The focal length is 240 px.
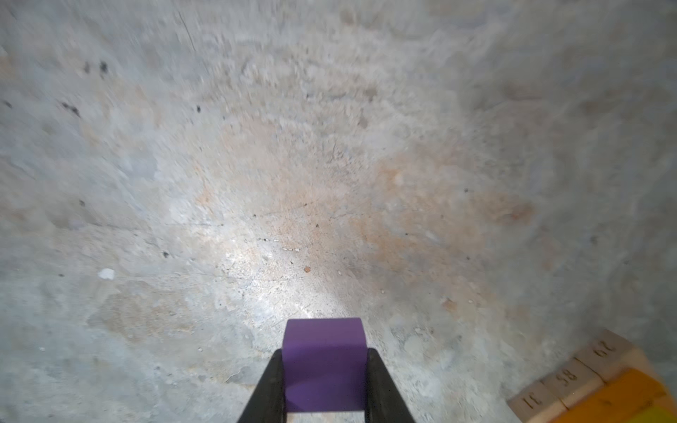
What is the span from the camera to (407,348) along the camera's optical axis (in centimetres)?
14.8

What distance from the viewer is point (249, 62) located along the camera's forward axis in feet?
0.395

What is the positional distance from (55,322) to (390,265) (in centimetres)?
20.7

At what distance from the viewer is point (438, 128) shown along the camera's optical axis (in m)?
0.126

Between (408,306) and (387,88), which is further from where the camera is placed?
(408,306)

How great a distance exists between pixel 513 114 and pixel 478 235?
62 millimetres

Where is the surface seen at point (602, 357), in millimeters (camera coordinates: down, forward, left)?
(70, 139, -162)

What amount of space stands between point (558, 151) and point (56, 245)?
11.22 inches

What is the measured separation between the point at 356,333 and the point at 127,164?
143 mm

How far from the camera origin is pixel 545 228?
5.31 inches

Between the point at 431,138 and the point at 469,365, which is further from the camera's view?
the point at 469,365

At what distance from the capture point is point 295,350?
8.4 centimetres

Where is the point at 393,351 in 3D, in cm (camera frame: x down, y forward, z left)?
(7.2, 14.9, -4.2)

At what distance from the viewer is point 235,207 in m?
0.133

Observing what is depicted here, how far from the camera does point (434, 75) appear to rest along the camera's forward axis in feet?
0.398

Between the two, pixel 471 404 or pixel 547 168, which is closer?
pixel 547 168

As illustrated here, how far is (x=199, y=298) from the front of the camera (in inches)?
5.61
